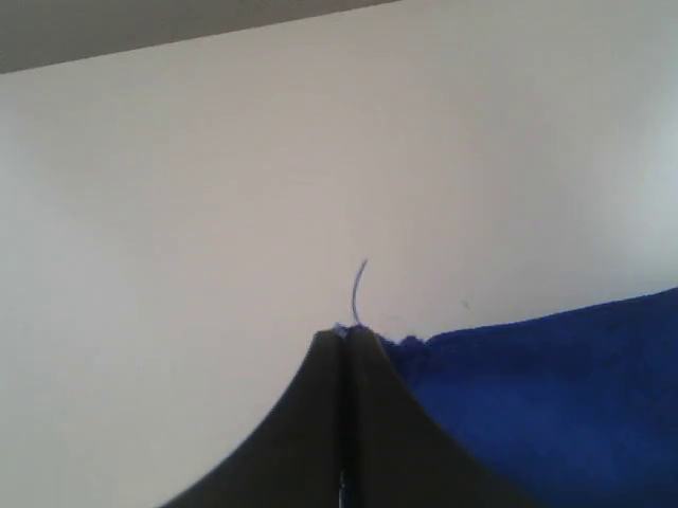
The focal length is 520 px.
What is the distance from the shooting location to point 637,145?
39.9 centimetres

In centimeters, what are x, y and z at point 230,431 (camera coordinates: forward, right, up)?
(30.3, -6.2, -11.6)

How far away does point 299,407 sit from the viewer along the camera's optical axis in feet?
0.27

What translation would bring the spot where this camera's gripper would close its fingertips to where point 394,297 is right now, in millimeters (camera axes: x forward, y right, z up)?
(225, 36, -13)

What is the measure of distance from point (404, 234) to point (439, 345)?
0.286 feet

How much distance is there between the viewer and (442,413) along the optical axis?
297 millimetres

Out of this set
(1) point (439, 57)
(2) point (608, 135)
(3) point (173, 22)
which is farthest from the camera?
(3) point (173, 22)

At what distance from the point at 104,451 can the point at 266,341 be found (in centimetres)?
11.0

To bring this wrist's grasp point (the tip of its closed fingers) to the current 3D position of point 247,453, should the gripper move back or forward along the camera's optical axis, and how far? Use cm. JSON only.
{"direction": "back", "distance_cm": 4.9}

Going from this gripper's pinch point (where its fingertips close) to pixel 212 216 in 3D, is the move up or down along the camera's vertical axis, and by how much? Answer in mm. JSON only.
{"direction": "up", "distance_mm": 43}

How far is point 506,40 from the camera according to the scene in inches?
19.31

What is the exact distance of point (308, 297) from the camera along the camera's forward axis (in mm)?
351

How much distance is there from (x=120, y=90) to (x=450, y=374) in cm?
40.4

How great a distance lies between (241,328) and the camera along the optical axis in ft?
1.12

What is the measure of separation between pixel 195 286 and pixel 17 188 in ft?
0.65

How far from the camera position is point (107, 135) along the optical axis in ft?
1.54

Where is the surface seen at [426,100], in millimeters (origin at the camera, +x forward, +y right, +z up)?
(455, 78, 114)

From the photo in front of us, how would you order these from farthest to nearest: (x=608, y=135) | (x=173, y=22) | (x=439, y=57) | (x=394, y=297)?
(x=173, y=22) → (x=439, y=57) → (x=608, y=135) → (x=394, y=297)

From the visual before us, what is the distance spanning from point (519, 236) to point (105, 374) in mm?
288

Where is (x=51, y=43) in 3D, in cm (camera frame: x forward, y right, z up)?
(57.9, -31.4, 20.5)

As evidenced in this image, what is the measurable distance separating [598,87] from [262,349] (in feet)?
1.14

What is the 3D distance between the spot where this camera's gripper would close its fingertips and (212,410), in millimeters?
220

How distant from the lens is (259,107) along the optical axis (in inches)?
18.59

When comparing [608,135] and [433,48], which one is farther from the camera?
[433,48]

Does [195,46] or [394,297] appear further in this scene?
[195,46]

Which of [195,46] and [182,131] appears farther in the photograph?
[195,46]

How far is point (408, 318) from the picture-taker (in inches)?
13.20
